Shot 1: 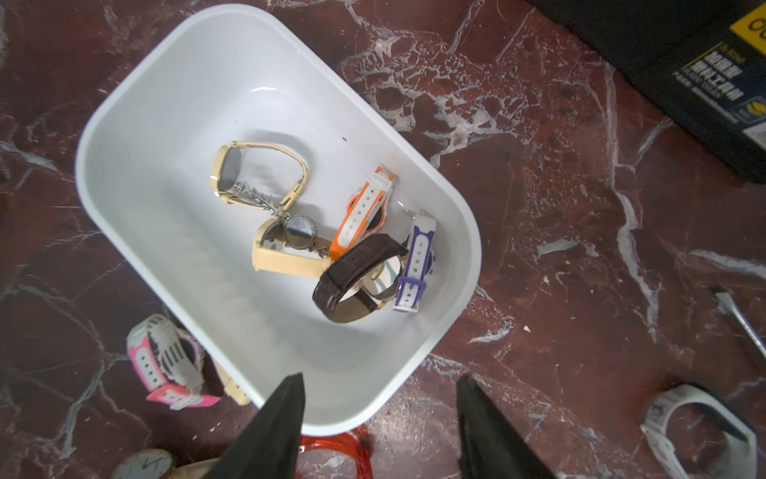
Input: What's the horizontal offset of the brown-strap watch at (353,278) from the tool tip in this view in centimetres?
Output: left: 1.5 cm
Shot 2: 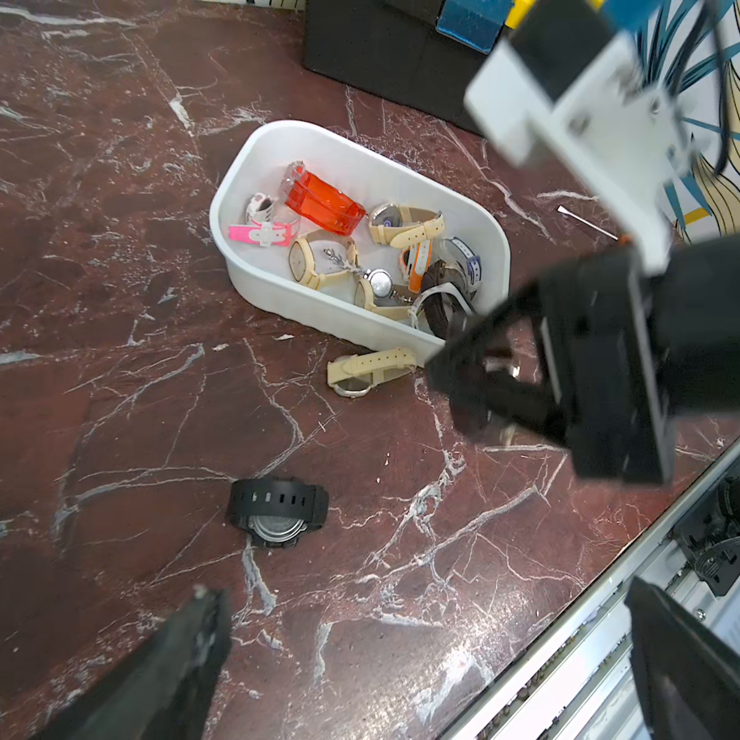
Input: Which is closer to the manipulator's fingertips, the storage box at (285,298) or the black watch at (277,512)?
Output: the black watch
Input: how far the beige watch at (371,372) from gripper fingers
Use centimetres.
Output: 27.4 cm
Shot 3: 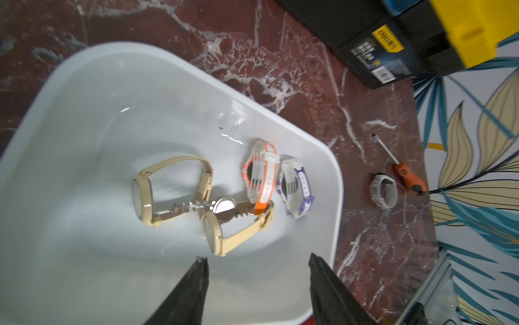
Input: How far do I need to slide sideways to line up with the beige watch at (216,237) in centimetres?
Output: left: 3.6 cm
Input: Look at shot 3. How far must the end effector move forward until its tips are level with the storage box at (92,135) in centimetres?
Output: 7.0 cm
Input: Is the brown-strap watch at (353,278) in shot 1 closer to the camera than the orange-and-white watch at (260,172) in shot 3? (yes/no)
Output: yes
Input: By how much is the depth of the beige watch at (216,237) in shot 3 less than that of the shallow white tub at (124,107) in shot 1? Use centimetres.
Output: 2.5 cm
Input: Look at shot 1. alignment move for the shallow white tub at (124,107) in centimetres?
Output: left: 16.8 cm and up: 7.9 cm
